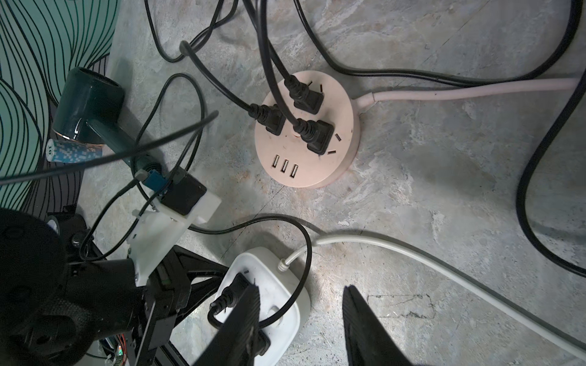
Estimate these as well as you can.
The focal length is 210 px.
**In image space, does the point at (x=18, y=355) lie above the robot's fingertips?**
no

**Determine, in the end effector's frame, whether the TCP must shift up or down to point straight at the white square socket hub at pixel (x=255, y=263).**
down

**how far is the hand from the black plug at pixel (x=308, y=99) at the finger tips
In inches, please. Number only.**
5.9

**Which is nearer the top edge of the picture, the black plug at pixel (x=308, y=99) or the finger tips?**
the black plug at pixel (x=308, y=99)

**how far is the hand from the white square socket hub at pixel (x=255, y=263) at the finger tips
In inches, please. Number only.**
5.4

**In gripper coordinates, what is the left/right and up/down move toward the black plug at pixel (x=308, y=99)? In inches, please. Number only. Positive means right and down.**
0.3, -2.6

